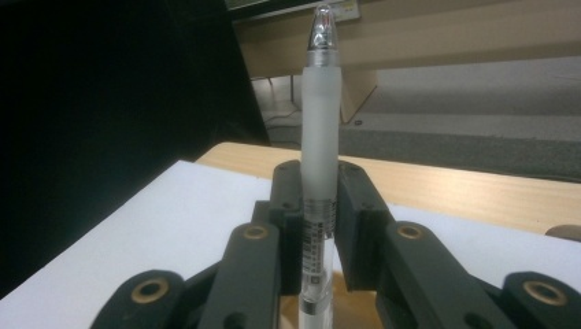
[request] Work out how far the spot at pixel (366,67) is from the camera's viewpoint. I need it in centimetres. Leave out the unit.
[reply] 153.2
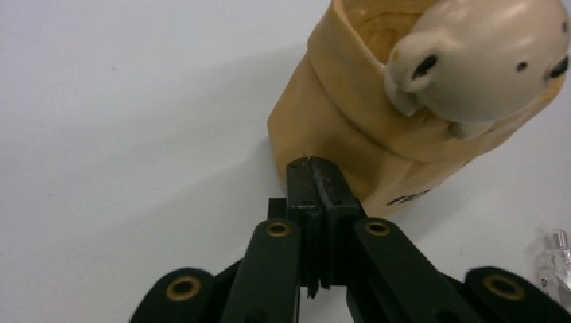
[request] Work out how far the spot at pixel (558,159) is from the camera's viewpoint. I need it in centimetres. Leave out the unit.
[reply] 18.2
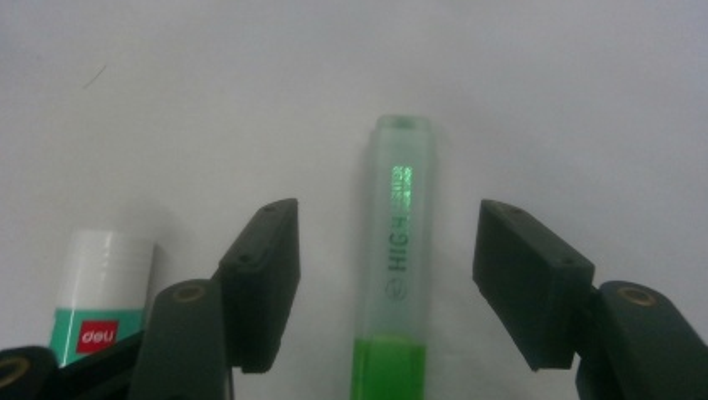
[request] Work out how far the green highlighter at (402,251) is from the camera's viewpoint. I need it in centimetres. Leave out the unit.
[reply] 12.3
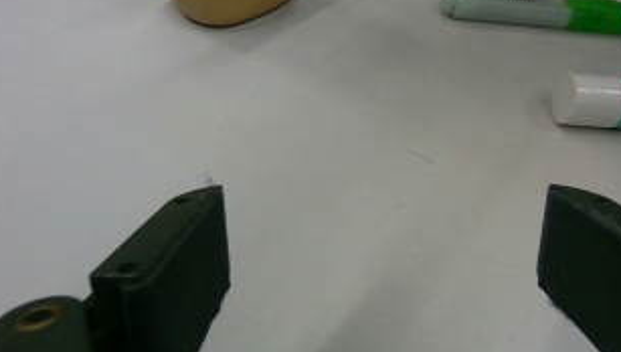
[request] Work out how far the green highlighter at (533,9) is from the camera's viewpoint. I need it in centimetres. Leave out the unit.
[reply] 26.9
